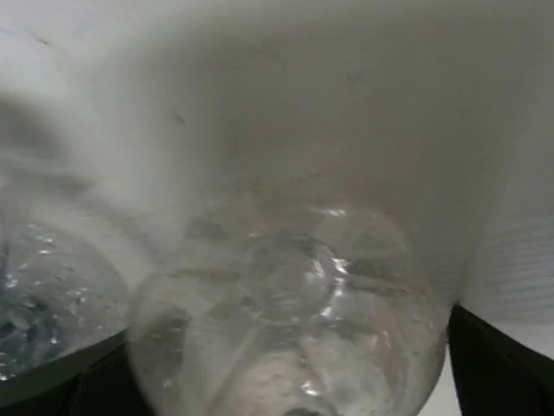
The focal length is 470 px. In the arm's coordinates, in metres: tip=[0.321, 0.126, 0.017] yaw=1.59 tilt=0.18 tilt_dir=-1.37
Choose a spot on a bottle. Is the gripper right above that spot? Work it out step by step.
Bottle: at (40, 296)
Spot straight below the gripper: (319, 311)
Offset right in the image ≈ -0.091 m
Offset up in the image ≈ 0.000 m
Image right, in the arm's axes = (cos(yaw), sin(yaw)) = (cos(1.59), sin(1.59)) = (-0.019, 1.000)
Image up, in the arm's axes = (-sin(yaw), cos(yaw)) = (-1.000, -0.019)
Move = offset right × image right + offset up × image up = -0.091 × (-0.019, 1.000) + 0.000 × (-1.000, -0.019) = (0.002, -0.091) m
Target = tip + move = (0.321, 0.126) + (0.002, -0.091) = (0.323, 0.035) m
Distance to move = √(0.002² + (-0.091)²) = 0.091 m
Lined up (within 0.02 m)? 0.091 ≥ 0.02, so no
